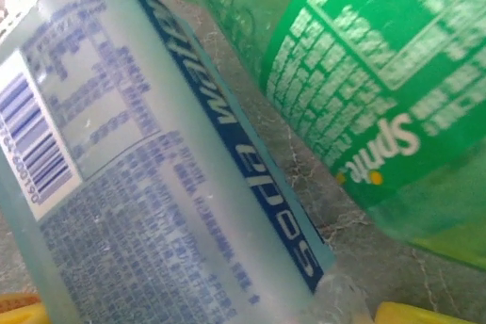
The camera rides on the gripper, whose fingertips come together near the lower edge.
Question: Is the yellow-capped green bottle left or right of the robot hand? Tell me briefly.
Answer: Right, as far as I can tell.

